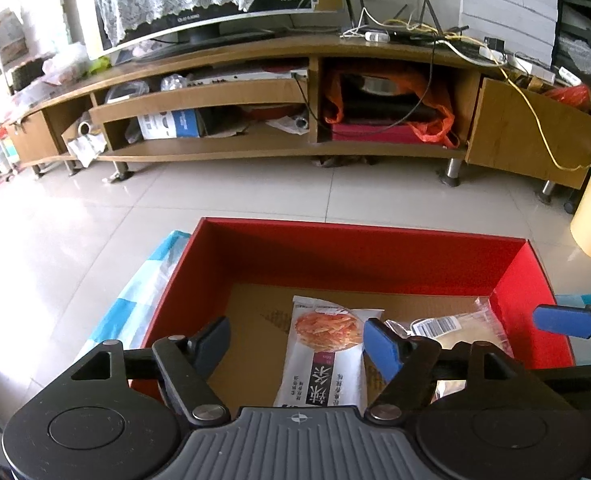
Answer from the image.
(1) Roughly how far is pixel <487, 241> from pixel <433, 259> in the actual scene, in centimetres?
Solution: 4.9cm
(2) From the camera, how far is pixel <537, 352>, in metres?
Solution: 0.162m
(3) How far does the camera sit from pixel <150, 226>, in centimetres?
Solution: 75.8cm
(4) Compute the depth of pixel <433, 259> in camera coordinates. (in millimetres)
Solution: 227mm
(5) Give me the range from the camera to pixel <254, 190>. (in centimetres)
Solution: 83.1cm
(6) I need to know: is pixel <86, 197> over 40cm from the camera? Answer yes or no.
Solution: yes
